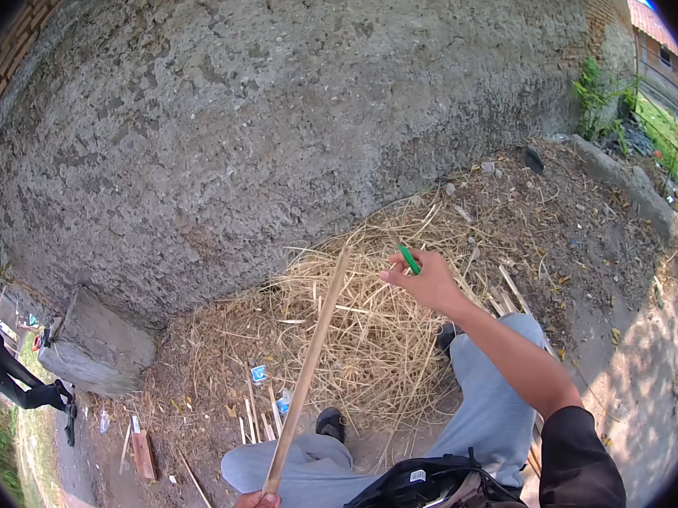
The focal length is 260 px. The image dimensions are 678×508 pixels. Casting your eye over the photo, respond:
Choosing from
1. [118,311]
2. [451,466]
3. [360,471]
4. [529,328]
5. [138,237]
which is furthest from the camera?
[118,311]

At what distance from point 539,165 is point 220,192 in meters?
1.569

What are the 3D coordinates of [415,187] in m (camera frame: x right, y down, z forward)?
(0.358, -0.312, 1.170)

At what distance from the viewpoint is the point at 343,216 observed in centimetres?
113.4

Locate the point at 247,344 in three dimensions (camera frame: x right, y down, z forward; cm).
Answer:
(-38.6, 38.0, 101.0)

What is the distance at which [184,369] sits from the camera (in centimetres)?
98.4

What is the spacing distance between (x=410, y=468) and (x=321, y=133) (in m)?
0.948

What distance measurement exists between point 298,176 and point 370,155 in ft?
0.967

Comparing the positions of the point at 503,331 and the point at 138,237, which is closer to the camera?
the point at 503,331

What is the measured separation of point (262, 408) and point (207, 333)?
17.18 inches

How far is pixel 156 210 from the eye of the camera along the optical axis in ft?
2.511

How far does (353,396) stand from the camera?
816 millimetres

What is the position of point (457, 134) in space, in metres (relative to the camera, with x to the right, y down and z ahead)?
(0.557, -0.559, 1.046)

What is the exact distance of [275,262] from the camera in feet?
3.781

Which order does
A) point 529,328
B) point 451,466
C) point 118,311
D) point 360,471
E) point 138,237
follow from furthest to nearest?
point 118,311 > point 138,237 > point 360,471 > point 529,328 > point 451,466

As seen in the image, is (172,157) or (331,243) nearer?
(172,157)

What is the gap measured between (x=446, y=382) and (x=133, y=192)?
49.14 inches

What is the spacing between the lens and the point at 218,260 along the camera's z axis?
40.33 inches

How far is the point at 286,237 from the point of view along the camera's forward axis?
1.086 meters

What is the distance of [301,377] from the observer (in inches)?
14.98

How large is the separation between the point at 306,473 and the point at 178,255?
92.8cm

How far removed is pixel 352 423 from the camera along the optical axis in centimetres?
75.0

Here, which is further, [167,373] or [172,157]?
[167,373]
